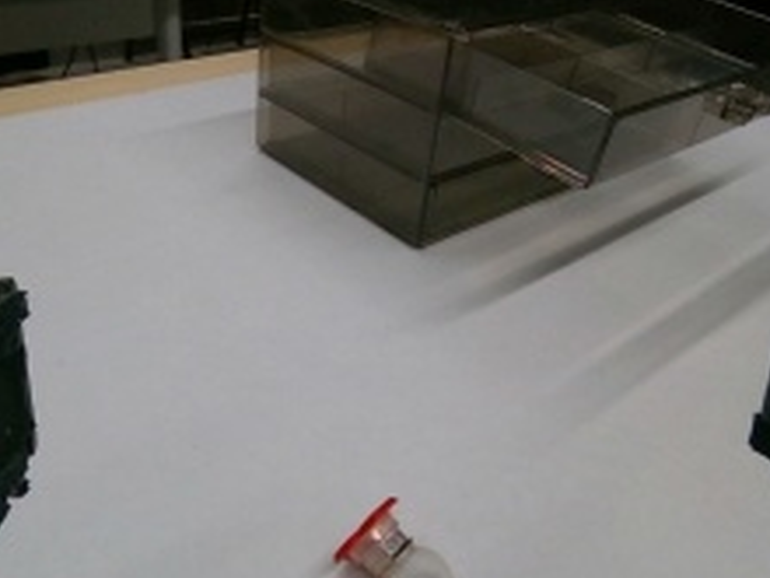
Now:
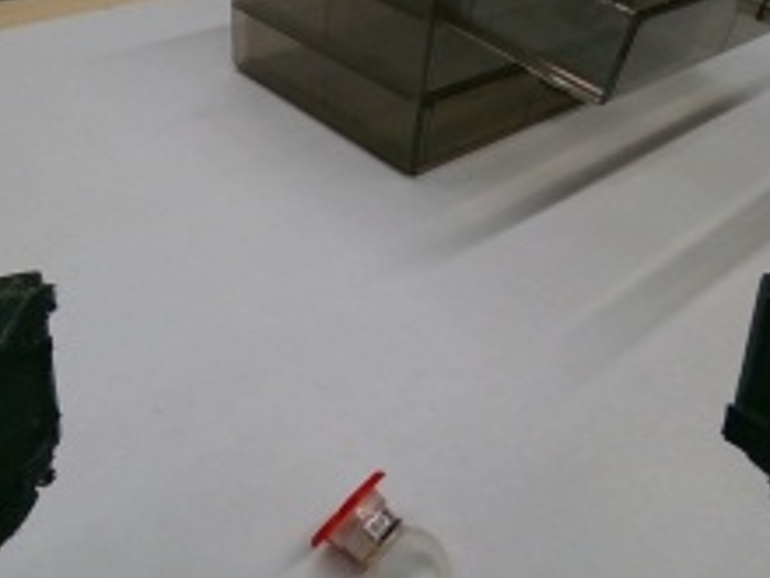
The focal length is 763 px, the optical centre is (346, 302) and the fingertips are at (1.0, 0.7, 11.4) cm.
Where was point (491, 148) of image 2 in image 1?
[490, 225]
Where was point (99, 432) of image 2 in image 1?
[128, 465]
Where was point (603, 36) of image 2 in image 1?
[586, 130]
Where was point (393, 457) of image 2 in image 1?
[403, 488]
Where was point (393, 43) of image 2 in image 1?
[402, 131]
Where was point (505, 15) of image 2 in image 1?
[501, 110]
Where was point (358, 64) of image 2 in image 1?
[370, 148]
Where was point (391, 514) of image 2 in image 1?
[403, 534]
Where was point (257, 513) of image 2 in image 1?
[281, 534]
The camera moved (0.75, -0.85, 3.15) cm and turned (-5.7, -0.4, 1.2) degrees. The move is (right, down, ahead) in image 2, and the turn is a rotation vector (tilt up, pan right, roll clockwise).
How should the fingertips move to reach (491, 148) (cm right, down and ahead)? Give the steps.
In image 1: (490, 225)
Lens distortion: small
Without the rotation = (490, 225) rotated by (5.7, 0.4, -1.2) degrees = (495, 144)
Parallax in x = 495 − 491 = 4 px, too small to triangulate
Estimated depth ≈ 35.5 cm
Right of the camera = (x − centre x) × depth ÷ focal length = (491 − 346) × 35.5 ÷ 763 = 6.7 cm
Down from the camera = (y − centre y) × depth ÷ focal length = (148 − 302) × 35.5 ÷ 763 = -7.2 cm
Offset = (right, down, depth) − fingertips = (6.7, -7.2, 35.5) − (1.0, 0.7, 11.4) = (5.7, -7.9, 24.1) cm
Between the fingers? no
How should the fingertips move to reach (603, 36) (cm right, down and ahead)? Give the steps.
In image 1: (586, 130)
Lens distortion: small
Without the rotation = (586, 130) rotated by (5.7, 0.4, -1.2) degrees = (594, 42)
Parallax in x = 594 − 603 = -9 px, too small to triangulate
Estimated depth ≈ 23.7 cm
Right of the camera = (x − centre x) × depth ÷ focal length = (603 − 346) × 23.7 ÷ 763 = 8.0 cm
Down from the camera = (y − centre y) × depth ÷ focal length = (36 − 302) × 23.7 ÷ 763 = -8.3 cm
Offset = (right, down, depth) − fingertips = (8.0, -8.3, 23.7) − (1.0, 0.7, 11.4) = (7.0, -9.0, 12.3) cm
Between the fingers? no
